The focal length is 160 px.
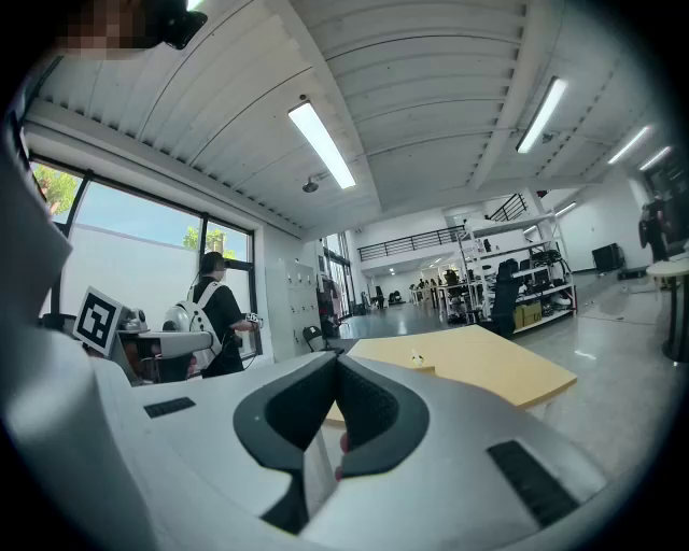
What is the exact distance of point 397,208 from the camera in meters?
2.947

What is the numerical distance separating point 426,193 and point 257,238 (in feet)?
10.688

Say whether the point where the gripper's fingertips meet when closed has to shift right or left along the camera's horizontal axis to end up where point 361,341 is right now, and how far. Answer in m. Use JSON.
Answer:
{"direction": "right", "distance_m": 0.184}

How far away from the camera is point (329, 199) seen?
2.693 meters

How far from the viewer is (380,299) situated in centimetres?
513.2

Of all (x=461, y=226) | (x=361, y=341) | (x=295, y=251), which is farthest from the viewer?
(x=461, y=226)

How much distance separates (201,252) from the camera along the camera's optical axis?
1.776 metres

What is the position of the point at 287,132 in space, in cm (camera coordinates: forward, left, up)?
(132.4, 54.4, 148.4)

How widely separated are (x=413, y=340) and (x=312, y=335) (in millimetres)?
1592

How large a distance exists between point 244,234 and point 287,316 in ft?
5.545

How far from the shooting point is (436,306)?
15.666ft

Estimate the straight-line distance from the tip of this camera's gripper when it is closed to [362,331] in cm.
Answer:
371.7

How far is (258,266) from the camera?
8.428 feet

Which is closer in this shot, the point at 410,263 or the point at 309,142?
the point at 309,142

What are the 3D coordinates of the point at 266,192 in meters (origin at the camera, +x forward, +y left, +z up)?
(2.200, 1.128, 1.280)

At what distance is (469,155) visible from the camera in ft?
5.633

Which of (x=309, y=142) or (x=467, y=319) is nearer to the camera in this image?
(x=309, y=142)

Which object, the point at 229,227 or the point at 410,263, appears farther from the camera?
the point at 410,263

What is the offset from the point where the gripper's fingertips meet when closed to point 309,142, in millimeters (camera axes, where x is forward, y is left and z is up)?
(1102, 271, 1250)

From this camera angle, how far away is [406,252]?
4805 millimetres

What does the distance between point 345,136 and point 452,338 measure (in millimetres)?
2161

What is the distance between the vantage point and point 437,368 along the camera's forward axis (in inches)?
25.49

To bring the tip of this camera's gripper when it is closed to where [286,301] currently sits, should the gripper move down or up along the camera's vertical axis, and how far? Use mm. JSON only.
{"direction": "down", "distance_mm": 323}

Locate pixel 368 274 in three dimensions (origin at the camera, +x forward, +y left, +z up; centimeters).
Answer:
(552.6, -96.3, 3.6)

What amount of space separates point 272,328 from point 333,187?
239.9 centimetres

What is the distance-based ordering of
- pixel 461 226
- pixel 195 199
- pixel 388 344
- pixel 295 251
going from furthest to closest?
pixel 461 226, pixel 295 251, pixel 195 199, pixel 388 344

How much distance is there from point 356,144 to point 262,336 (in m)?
2.966
